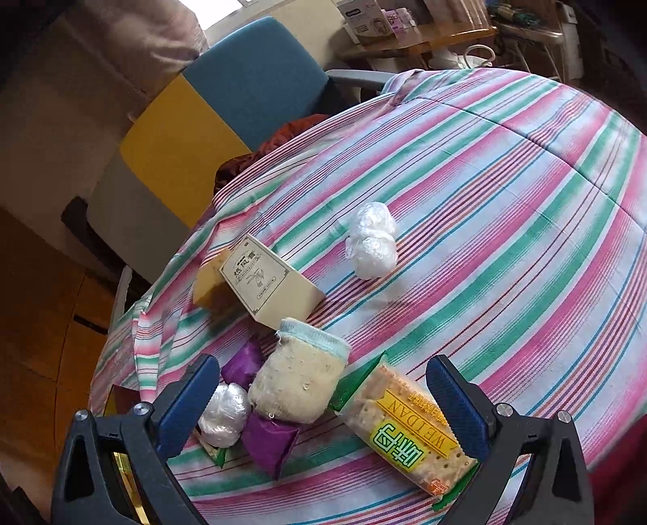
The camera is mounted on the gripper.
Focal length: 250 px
What's the length of the vector from the point at [382, 395] to the point at [144, 371]?
1) 38.0 cm
2) 21.4 cm
Answer: 1)
How do the point at [452, 345] and the point at [430, 231] compare, which is closer to the camera?
1) the point at [452, 345]
2) the point at [430, 231]
Answer: 1)
Estimate the true distance between the point at [231, 127] and the point at [430, 231].
1) 19.3 cm
2) 77.2 cm
3) 38.6 cm
4) 154.3 cm
Answer: 2)
When you look at this picture and think about how far things are from the camera, which would you say is nearer, the point at [231, 127] or the point at [382, 395]?
1) the point at [231, 127]
2) the point at [382, 395]
Answer: 2)
What's the depth of the point at [405, 429] in this frame?
1) 23.8 cm
2) 12.2 cm
Answer: 2)
Need to know the nearer one: the point at [436, 459] or the point at [144, 371].
1) the point at [436, 459]
2) the point at [144, 371]
Answer: 1)
Give the 3D distance separating the point at [405, 429] and the point at [452, 345].
1) 6.5 cm
2) 2.5 cm
3) 10.5 cm
4) 4.1 cm
Answer: 1)
